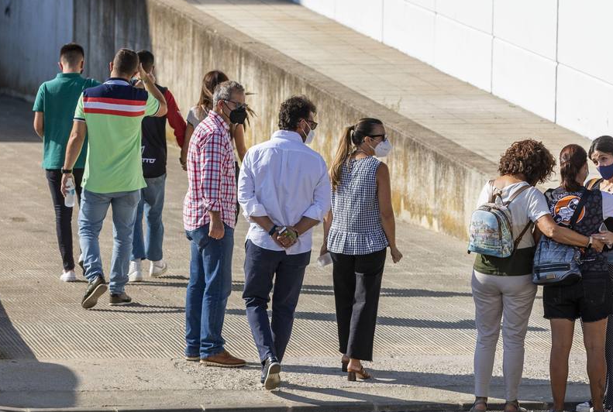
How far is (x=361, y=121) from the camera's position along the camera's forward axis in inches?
765

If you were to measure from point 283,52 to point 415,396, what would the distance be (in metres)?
21.3

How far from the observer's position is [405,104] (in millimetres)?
35066

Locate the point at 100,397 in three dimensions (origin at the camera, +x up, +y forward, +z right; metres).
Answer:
(-1.07, 18.09, -1.15)

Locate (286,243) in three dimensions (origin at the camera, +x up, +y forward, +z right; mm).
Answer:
(-218, 18767, -117)

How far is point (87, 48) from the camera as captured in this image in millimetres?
53251

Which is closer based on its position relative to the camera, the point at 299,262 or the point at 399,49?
the point at 299,262

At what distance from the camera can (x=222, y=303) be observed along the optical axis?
19.5m

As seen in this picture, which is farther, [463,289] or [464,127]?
[464,127]

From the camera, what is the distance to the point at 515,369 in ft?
59.4

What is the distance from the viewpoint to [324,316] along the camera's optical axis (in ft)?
75.6

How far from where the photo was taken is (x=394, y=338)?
21.8m

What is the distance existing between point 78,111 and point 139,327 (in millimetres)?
1763

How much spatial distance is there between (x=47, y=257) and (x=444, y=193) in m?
5.12

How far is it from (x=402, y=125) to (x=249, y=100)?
7.33m

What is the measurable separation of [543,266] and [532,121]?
16.6 meters

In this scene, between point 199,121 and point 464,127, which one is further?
point 464,127

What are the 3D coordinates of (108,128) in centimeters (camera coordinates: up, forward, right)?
(53, 2213, -135)

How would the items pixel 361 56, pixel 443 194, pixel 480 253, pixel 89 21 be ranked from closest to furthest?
1. pixel 480 253
2. pixel 443 194
3. pixel 361 56
4. pixel 89 21

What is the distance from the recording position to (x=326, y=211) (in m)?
18.9

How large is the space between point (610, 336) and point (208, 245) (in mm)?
2621

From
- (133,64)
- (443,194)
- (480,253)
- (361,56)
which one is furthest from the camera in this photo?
(361,56)

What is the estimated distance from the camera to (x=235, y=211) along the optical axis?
19.9 meters
